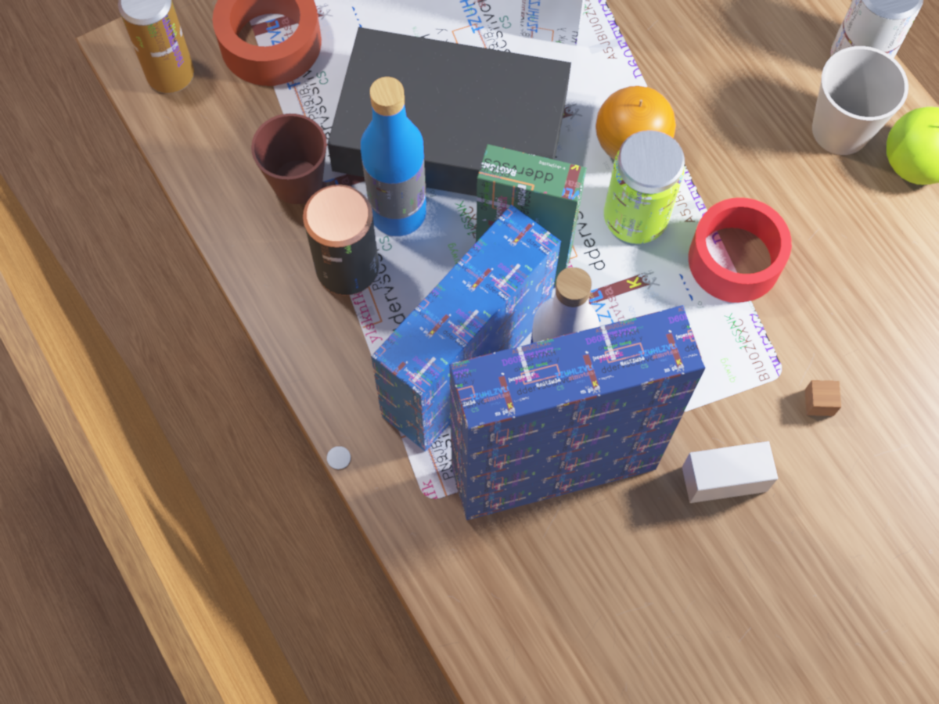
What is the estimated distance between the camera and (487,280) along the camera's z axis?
118.9cm

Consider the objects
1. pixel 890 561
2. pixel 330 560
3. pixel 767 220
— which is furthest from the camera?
pixel 330 560

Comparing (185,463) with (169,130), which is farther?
(185,463)

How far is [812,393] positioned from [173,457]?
1110 mm

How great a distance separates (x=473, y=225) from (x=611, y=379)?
410 millimetres

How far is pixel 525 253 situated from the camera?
1199 mm

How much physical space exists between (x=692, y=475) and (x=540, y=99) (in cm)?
42.4

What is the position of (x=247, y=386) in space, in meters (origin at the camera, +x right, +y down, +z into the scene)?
(-0.376, 0.058, 2.251)

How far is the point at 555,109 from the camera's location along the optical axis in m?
1.380

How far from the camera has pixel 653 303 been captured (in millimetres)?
1364

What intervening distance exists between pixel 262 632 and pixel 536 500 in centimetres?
66.5

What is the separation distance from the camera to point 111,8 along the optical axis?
2.527 meters

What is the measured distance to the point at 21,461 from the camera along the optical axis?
7.216ft

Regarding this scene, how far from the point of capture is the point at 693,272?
1.368m

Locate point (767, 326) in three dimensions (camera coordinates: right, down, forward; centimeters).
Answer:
(30.4, -2.6, 135.6)

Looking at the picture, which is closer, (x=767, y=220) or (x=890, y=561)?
(x=890, y=561)

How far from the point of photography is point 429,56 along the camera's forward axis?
140.2 centimetres
